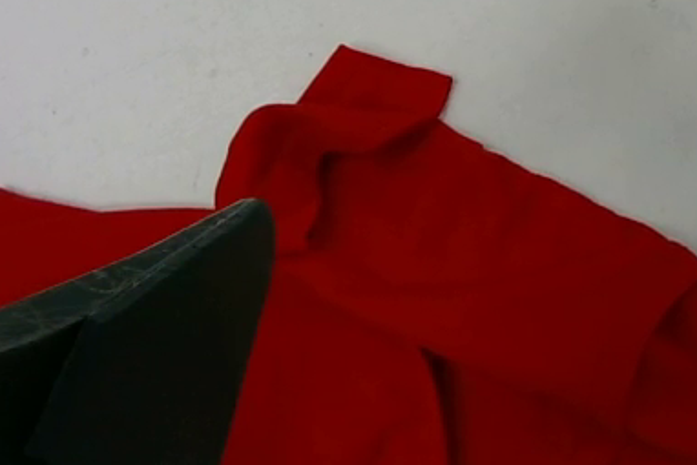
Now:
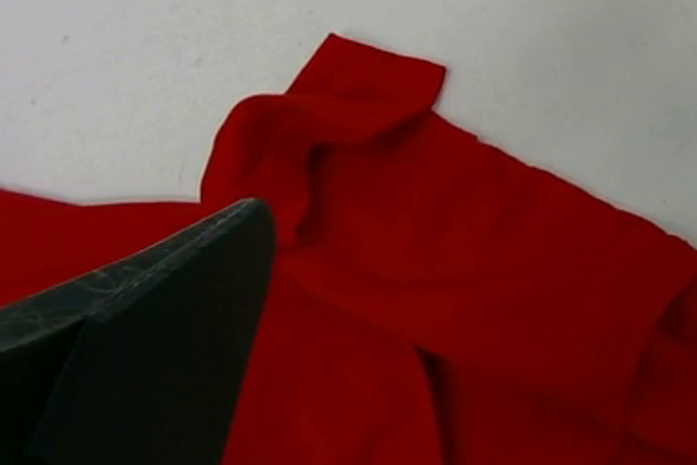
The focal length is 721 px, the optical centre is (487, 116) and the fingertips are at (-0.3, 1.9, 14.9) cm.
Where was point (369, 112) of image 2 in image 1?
[378, 121]
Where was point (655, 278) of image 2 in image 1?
[656, 282]
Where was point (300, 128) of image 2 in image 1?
[311, 136]
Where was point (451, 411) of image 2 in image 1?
[456, 412]
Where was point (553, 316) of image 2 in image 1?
[556, 319]
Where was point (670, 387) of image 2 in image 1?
[670, 389]
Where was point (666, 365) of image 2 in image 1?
[666, 368]
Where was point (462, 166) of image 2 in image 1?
[468, 174]
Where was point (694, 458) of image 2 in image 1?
[693, 459]
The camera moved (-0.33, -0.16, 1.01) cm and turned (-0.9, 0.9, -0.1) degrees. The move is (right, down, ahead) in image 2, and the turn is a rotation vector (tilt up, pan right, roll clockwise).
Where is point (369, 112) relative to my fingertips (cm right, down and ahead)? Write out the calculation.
In image 1: (378, 121)
Lens distortion: small
With the camera's turn undone = (378, 121) rotated by (0.9, -0.9, 0.1) degrees = (366, 109)
Shift in x = 366 - 369 = -3 px, too small to triangulate
Depth ≈ 34.5 cm
Right of the camera = (x - centre x) * depth / focal length = (369 - 487) * 34.5 / 721 = -5.6 cm
Down from the camera = (y - centre y) * depth / focal length = (112 - 116) * 34.5 / 721 = -0.2 cm
Offset = (right, down, depth) - fingertips = (-5.6, -0.2, 34.5) - (-0.3, 1.9, 14.9) = (-5.3, -2.1, 19.6) cm
Between the fingers? no
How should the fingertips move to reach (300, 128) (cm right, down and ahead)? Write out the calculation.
In image 1: (311, 136)
Lens distortion: small
With the camera's turn undone = (311, 136) rotated by (0.9, -0.9, 0.1) degrees = (299, 124)
Shift in y = 124 - 128 = -4 px, too small to triangulate
Depth ≈ 33.3 cm
Right of the camera = (x - centre x) * depth / focal length = (300 - 487) * 33.3 / 721 = -8.6 cm
Down from the camera = (y - centre y) * depth / focal length = (128 - 116) * 33.3 / 721 = 0.6 cm
Offset = (right, down, depth) - fingertips = (-8.6, 0.6, 33.3) - (-0.3, 1.9, 14.9) = (-8.3, -1.3, 18.4) cm
Between the fingers? no
